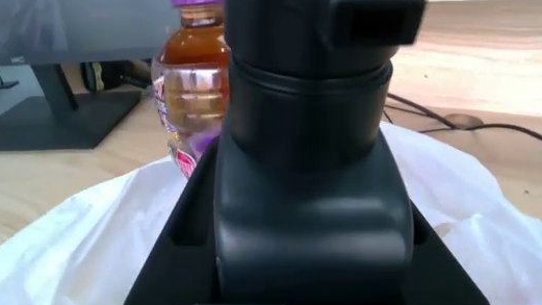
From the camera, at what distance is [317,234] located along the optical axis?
6.4 centimetres

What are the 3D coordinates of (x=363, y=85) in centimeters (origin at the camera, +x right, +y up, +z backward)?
(1.7, 1.2, -6.4)

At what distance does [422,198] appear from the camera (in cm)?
23.5

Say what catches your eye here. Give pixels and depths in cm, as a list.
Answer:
- bottle (190,104): 15.4 cm
- scanner (305,177): 7.0 cm
- bag (55,261): 20.6 cm

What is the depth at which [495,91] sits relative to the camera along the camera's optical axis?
0.455m

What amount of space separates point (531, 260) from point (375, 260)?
17.3cm

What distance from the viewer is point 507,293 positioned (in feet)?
0.615

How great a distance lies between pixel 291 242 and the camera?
6.3cm

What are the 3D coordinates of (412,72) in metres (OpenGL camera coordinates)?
(0.194, 0.110, -0.480)

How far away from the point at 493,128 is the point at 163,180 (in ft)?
1.309

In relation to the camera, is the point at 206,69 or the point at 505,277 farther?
the point at 505,277

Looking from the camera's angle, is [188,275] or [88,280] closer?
[188,275]

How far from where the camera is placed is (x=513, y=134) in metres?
0.418

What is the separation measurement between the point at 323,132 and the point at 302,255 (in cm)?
2.3

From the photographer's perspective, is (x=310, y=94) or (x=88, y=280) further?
(x=88, y=280)

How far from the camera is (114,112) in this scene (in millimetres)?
542

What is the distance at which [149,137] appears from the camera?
48.6 centimetres

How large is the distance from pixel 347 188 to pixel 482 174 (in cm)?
20.7
